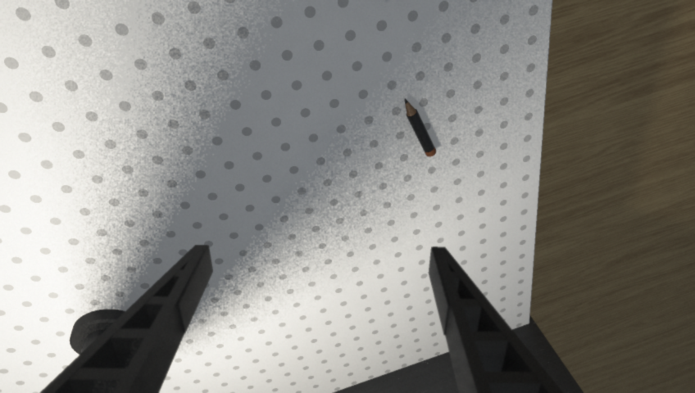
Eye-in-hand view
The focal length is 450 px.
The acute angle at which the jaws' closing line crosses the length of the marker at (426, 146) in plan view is 62 deg.
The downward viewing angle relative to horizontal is 51 deg.
